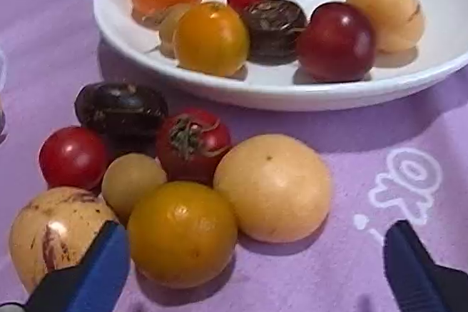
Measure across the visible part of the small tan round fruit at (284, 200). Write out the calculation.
True span ≈ 4.2 cm
Opposite edges: (247, 139), (307, 236)
Span in pixels = √((307 - 247)² + (236 - 139)²) = 114 px
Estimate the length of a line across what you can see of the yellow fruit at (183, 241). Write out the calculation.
True span ≈ 3.6 cm
Opposite edges: (175, 182), (190, 288)
Span in pixels = √((190 - 175)² + (288 - 182)²) = 107 px
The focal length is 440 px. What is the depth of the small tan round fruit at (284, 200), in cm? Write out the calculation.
Distance = focal length × true span / span in pixels = 440 × 4.2 / 114 = 16.2 cm
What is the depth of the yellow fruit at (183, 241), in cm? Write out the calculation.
Distance = focal length × true span / span in pixels = 440 × 3.6 / 107 = 14.8 cm
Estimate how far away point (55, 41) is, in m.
0.29
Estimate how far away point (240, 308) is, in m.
0.14
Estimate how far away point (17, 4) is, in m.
0.35
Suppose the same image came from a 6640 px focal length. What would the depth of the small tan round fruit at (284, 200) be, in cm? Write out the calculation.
Distance = focal length × true span / span in pixels = 6640 × 4.2 / 114 = 244.6 cm
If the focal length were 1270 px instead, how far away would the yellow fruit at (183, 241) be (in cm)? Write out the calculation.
Distance = focal length × true span / span in pixels = 1270 × 3.6 / 107 = 42.7 cm
